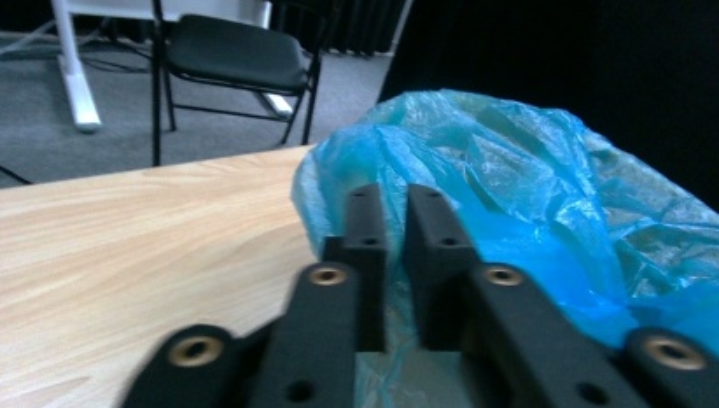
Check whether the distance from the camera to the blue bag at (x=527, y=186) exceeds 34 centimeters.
No.
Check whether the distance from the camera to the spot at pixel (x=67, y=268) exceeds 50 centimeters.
No.
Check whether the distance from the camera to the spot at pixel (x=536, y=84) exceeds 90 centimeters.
Yes.
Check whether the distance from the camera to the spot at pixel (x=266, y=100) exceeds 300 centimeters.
No.
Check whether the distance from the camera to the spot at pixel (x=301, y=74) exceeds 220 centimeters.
No.
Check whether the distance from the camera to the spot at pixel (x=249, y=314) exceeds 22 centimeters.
Yes.
